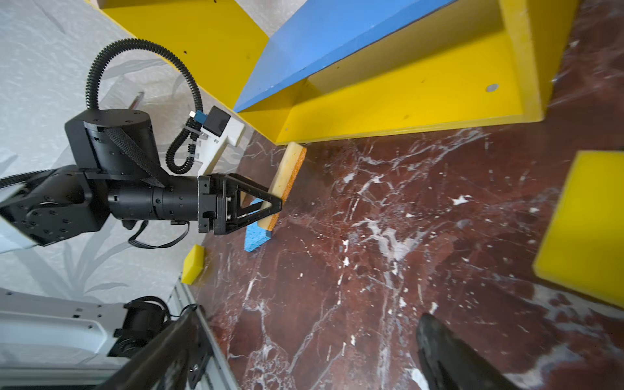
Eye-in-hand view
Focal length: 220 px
<question>Using screen coordinates where y increases downward, is the dy needed to move a cursor from the thick yellow foam block seen at (293, 157) to the blue sponge seen at (256, 236) positive or negative?
(A) negative
(B) positive</question>
<answer>(B) positive</answer>
<question>Suppose the blue sponge seen at (256, 236) is slid to the right in the camera's view while the gripper stays still. Relative to the gripper, is the blue sponge seen at (256, 236) moving away from it or toward it?
(A) away from it
(B) toward it</question>
<answer>(B) toward it</answer>
<question>In a depth visualization where nearer surfaces are drawn brighter, which would appear brighter, the thick yellow foam block seen at (293, 157) or the blue sponge seen at (256, 236)?
(A) the thick yellow foam block
(B) the blue sponge</question>
<answer>(A) the thick yellow foam block</answer>
